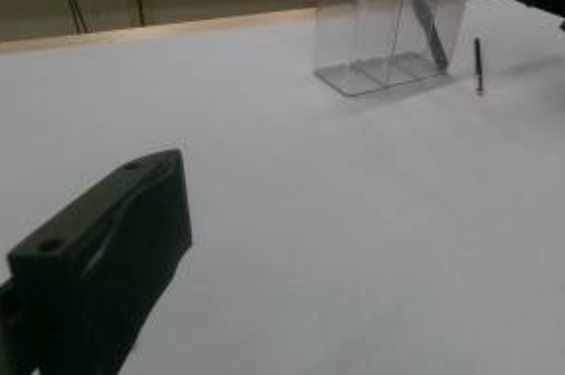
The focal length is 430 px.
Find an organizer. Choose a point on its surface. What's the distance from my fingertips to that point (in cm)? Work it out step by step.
Where the fingertips would meet: pixel (378, 166), depth ≈ 11.4 cm
Organizer: pixel (390, 14), depth ≈ 33.6 cm
Ahead = object depth - fingertip depth = 33.6 - 11.4 = 22.2 cm
Right of the fingertips ≈ 2.8 cm
Down from the fingertips ≈ -10.5 cm
Distance = √(ahead² + right² + down²) = √(22.2² + 2.8² + (-10.5)²) = 24.7 cm
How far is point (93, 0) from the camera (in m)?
1.31
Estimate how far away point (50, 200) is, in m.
0.23
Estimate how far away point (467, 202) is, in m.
0.26
